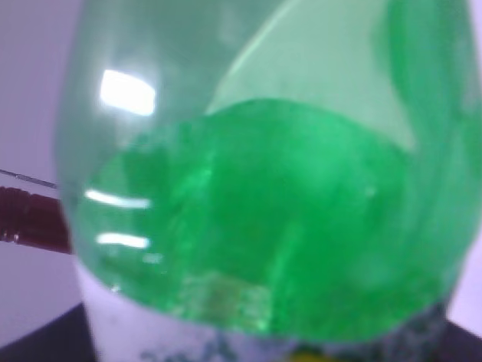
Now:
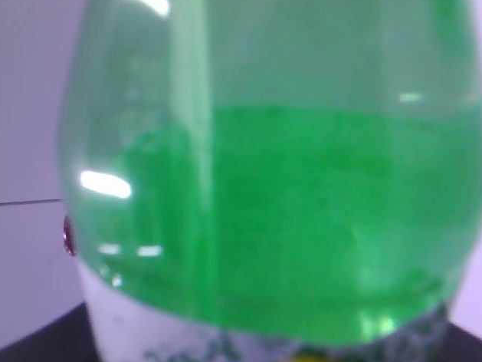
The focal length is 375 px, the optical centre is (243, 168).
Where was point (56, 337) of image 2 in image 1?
on the gripper
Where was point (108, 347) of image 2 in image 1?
on the gripper
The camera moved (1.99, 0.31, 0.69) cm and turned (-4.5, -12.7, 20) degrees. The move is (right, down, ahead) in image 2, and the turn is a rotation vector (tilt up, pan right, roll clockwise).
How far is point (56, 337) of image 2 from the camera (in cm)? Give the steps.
In image 1: it moves with the camera, so can't triangulate
Depth ≈ 6.8 cm
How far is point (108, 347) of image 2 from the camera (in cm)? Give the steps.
In image 1: it moves with the camera, so can't triangulate
Depth ≈ 6.5 cm
